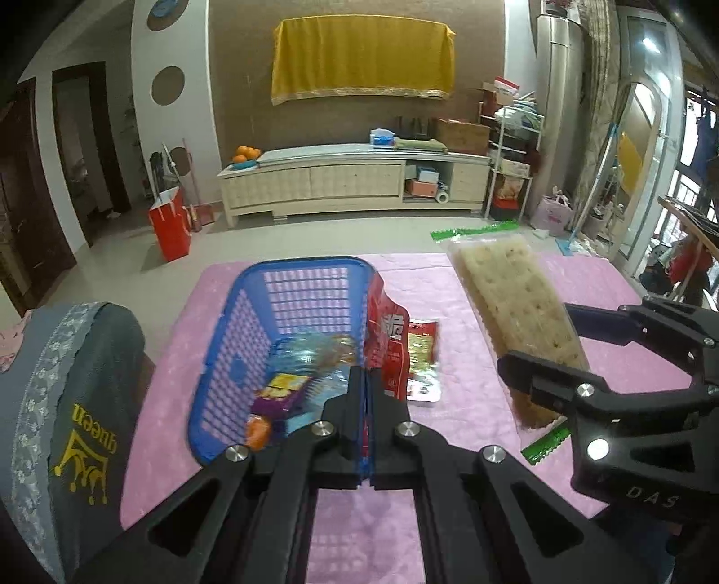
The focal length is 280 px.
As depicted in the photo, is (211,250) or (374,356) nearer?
(374,356)

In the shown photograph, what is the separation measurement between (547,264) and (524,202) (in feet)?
4.600

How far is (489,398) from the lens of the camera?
33.9 cm

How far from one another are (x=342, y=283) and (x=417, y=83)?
68.79 inches

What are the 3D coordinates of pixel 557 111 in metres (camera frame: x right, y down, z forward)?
(1.309, -1.286, 1.171)

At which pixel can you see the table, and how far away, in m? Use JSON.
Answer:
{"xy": [472, 418], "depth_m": 0.319}

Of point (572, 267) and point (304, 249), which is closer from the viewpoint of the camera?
point (572, 267)

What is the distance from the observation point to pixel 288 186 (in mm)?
1524

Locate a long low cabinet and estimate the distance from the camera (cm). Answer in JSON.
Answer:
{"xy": [351, 179], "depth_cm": 154.5}

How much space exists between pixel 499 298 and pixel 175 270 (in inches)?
66.10

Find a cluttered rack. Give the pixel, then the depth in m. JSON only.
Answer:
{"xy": [508, 170], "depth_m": 1.478}

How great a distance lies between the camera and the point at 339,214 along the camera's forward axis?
172.3 centimetres

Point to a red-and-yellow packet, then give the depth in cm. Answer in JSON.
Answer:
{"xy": [422, 355], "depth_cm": 39.0}

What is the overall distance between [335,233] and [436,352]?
1267mm

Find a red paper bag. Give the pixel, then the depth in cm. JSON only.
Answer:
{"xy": [173, 224], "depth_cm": 127.1}

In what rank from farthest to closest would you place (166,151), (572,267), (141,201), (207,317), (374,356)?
1. (141,201)
2. (166,151)
3. (572,267)
4. (207,317)
5. (374,356)

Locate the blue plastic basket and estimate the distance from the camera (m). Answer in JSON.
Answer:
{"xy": [269, 310], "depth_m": 0.384}

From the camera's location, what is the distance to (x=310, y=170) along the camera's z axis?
1.475 metres

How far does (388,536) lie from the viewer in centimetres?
21.1

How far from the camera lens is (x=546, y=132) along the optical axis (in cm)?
132.0

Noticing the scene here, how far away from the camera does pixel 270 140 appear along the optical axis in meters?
1.623

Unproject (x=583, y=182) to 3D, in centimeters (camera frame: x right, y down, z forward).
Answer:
(163.9, -88.5, 141.1)

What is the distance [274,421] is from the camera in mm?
280
